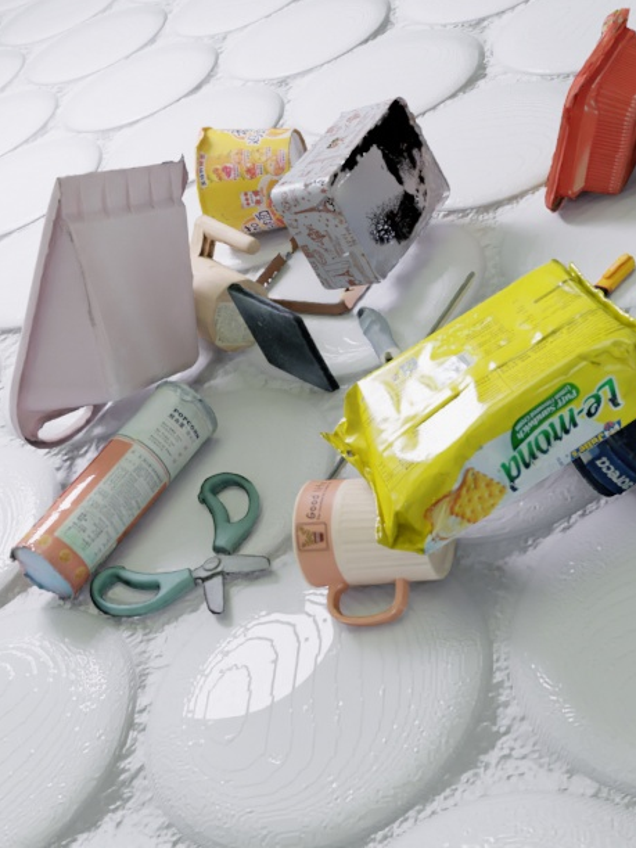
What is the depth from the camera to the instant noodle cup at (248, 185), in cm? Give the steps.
Edge pixels: (195, 151), (305, 151)
Physical size parallel to the image plane ≈ 12.8 cm
Apparent size = 305 − 195 = 110 px
Focal length ≈ 1270 px
Depth = focal length × physical size / apparent size = 1270 × 12.8 / 110 = 147.8 cm
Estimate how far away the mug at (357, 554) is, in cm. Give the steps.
Edge pixels: (293, 547), (455, 547)
Physical size parallel to the image plane ≈ 12.4 cm
Apparent size = 455 − 293 = 162 px
Depth = focal length × physical size / apparent size = 1270 × 12.4 / 162 = 97.2 cm
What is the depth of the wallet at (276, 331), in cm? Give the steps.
Edge pixels: (228, 286), (338, 388)
Physical size parallel to the image plane ≈ 14.4 cm
Apparent size = √((338 − 228)² + (388 − 286)²) = 150 px
Depth = focal length × physical size / apparent size = 1270 × 14.4 / 150 = 121.9 cm
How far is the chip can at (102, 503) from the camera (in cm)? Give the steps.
Edge pixels: (196, 393), (34, 584)
Physical size parallel to the image plane ≈ 22.6 cm
Apparent size = √((196 − 34)² + (584 − 393)²) = 250 px
Depth = focal length × physical size / apparent size = 1270 × 22.6 / 250 = 114.8 cm
